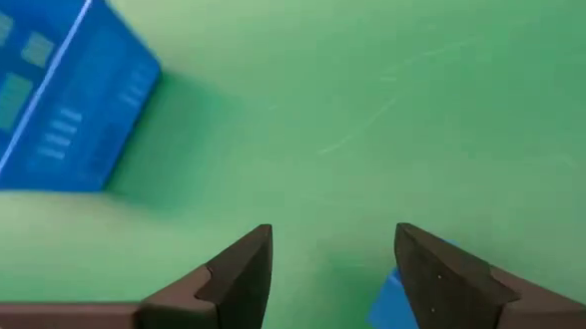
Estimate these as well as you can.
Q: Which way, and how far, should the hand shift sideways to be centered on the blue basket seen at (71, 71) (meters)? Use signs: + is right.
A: -0.117
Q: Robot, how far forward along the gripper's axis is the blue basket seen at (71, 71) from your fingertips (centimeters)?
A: 6.1
